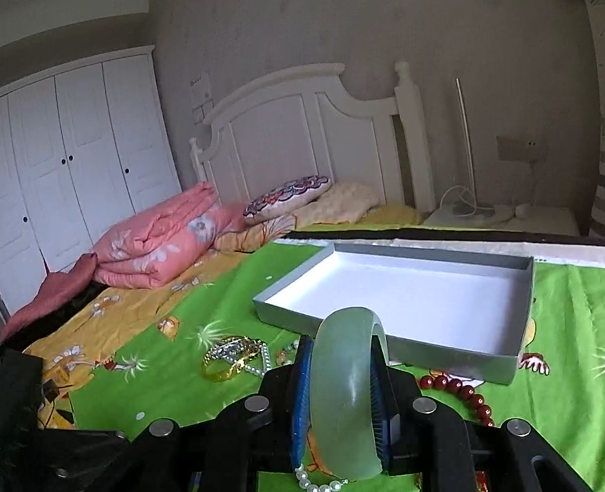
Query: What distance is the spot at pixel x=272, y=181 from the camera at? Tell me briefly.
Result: About 163.7 cm from the camera.
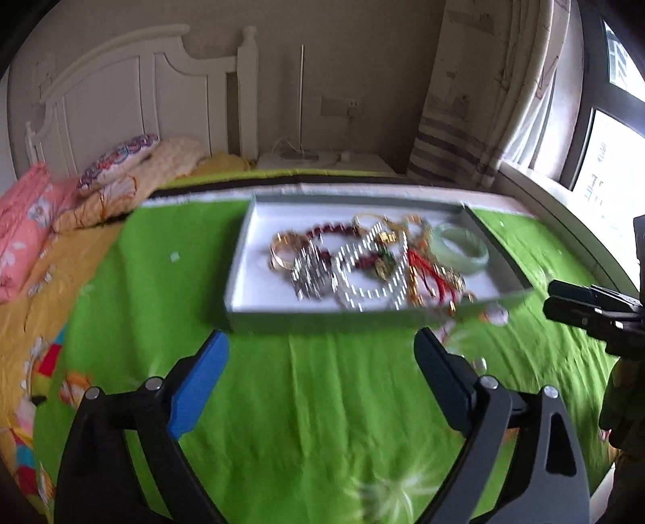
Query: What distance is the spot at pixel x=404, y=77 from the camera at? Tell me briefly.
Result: About 78.8 cm from the camera.
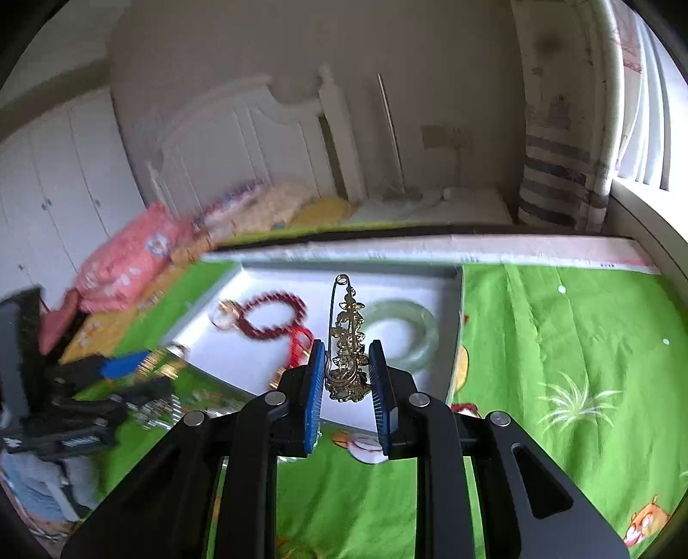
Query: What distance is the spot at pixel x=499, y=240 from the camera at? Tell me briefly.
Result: About 31.2 cm from the camera.
